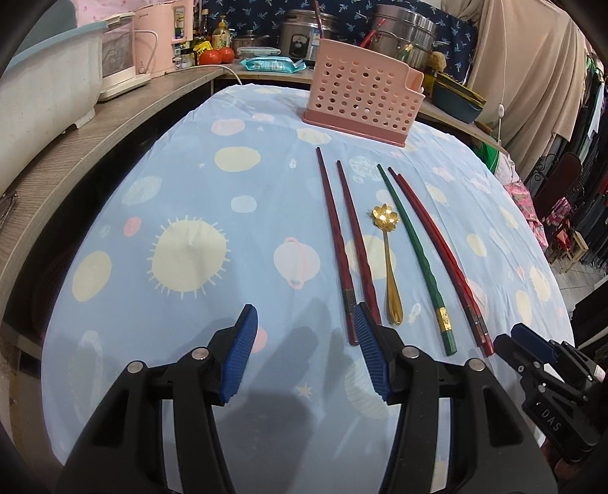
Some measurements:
Let me know the depth of pixel 324,127. A rough figure will do.
Answer: 13 inches.
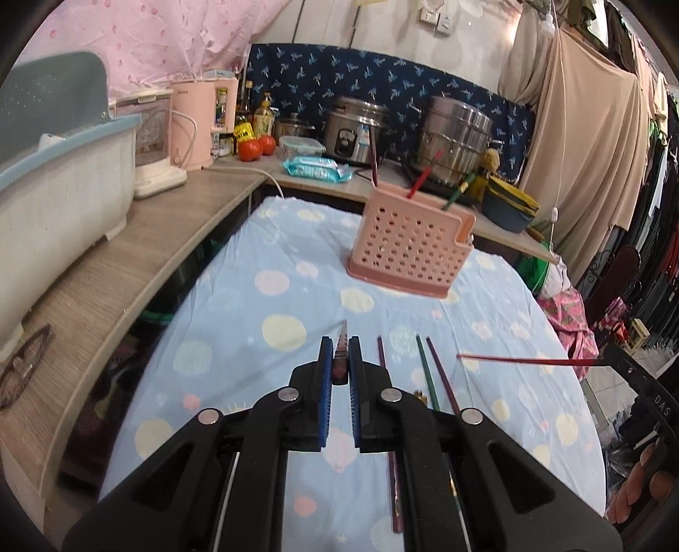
Let me know the depth of pixel 469,83. A rough figure will do.
Answer: 34 inches.
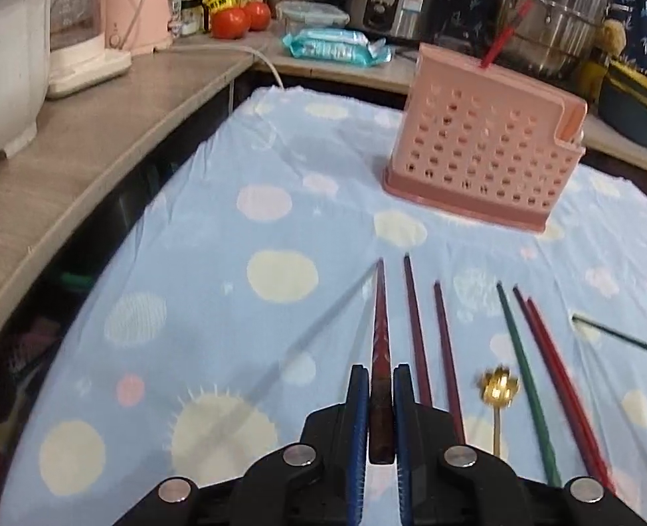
Let me know the depth of pixel 84,167. A rough figure will do.
Answer: 12 inches.
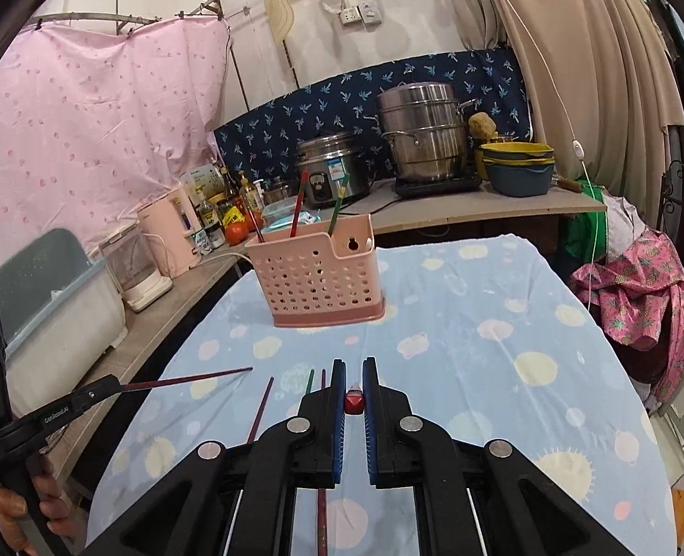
Let me know the depth of pixel 232,192. A rough figure will do.
Answer: 47 inches.
